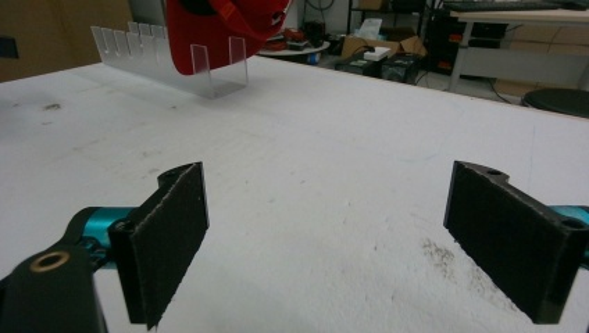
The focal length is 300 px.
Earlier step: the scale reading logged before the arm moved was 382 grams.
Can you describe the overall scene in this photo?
Two black gripper jaws with teal parts reach in from either side over a scuffed white tabletop. A clear plastic rack with slots stands toward the back left, with a red item on it. Behind the table are boxes, shelving and other furniture in a cluttered room.

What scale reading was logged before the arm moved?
382 grams

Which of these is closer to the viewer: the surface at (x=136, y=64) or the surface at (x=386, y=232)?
The surface at (x=386, y=232)

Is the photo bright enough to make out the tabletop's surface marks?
Yes, the lighting is bright enough to see the scuffs and smudges on the tabletop.

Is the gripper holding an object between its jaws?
No, the space between the jaws is empty.

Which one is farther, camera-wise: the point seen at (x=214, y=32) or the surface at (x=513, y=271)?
The point seen at (x=214, y=32)

